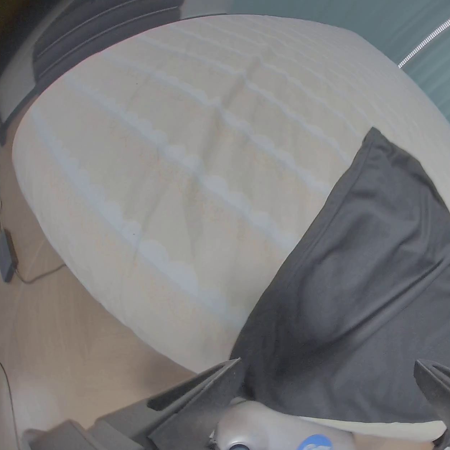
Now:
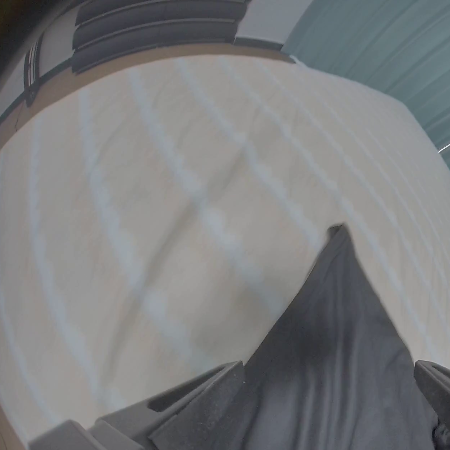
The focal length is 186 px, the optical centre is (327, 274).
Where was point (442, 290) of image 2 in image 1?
[418, 132]
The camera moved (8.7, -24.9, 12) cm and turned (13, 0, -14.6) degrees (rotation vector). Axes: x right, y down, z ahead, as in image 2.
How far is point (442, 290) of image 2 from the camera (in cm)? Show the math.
In image 1: (418, 132)
Lens distortion: too large to triangulate
Depth ≈ 35.5 cm
